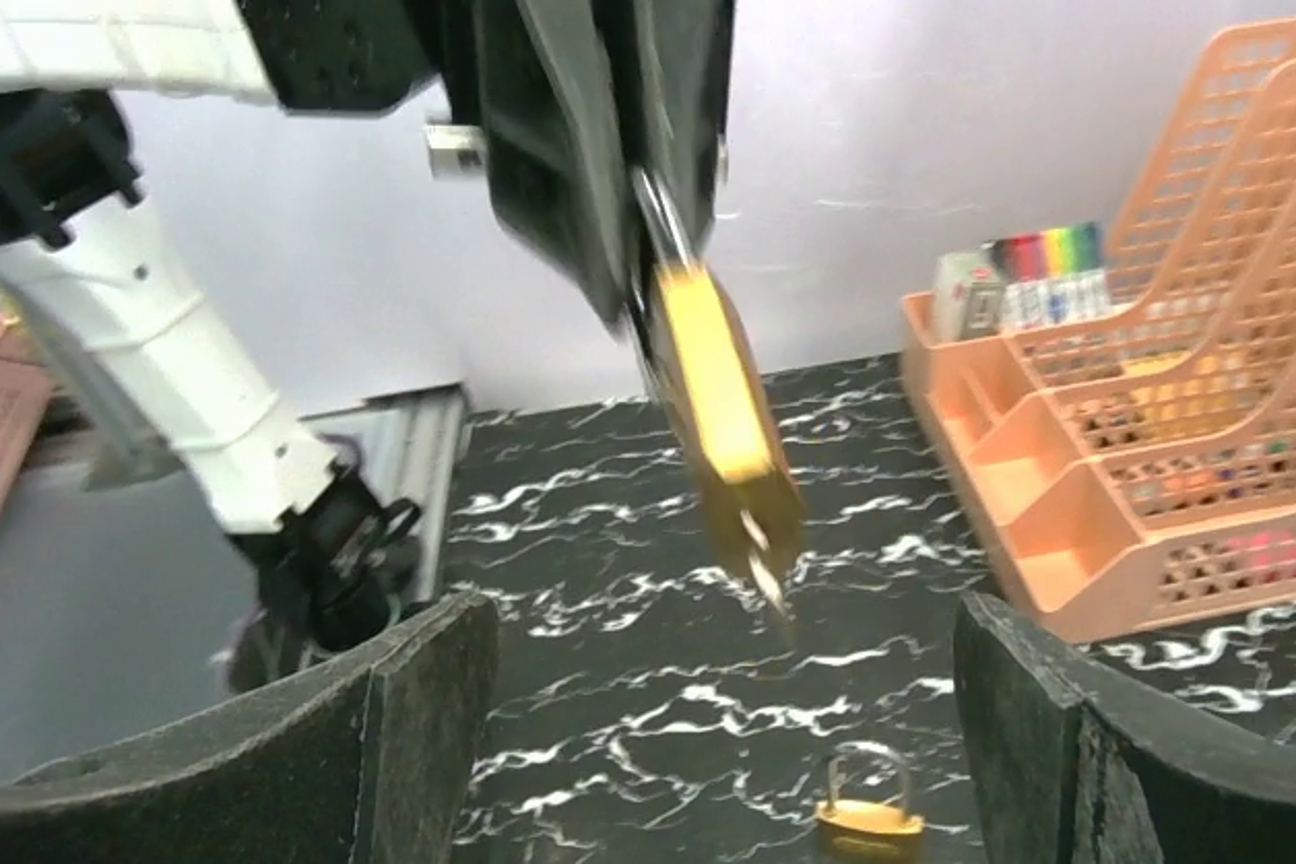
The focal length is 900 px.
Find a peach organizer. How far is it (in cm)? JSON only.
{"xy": [1290, 444], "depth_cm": 63.1}
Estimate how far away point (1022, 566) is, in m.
0.603
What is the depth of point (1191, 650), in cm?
59.1
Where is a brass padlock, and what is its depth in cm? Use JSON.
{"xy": [865, 829], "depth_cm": 47.3}
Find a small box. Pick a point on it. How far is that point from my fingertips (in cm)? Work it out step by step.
Where the fingertips would meet: at (719, 610), depth ~ 14.9 cm
Small box: at (968, 279), depth ~ 71.1 cm
Forward = object depth - fingertip depth = 71.1 - 14.9 = 56.2 cm
Right of the fingertips ~ 16.8 cm
Down from the fingertips ~ -19.6 cm
Straight-line distance = sqrt(forward**2 + right**2 + down**2) = sqrt(56.2**2 + 16.8**2 + (-19.6)**2) = 61.8 cm
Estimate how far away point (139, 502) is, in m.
0.807
